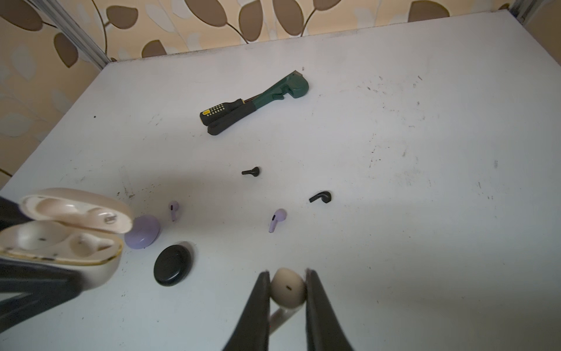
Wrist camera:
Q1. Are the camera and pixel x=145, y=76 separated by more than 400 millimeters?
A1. Yes.

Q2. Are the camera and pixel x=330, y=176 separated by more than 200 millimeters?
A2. Yes.

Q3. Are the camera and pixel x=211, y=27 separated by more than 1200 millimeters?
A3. No.

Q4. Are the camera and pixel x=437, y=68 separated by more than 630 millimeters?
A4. No.

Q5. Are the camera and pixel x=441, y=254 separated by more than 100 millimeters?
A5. Yes.

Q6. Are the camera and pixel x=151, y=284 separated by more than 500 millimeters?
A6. No.

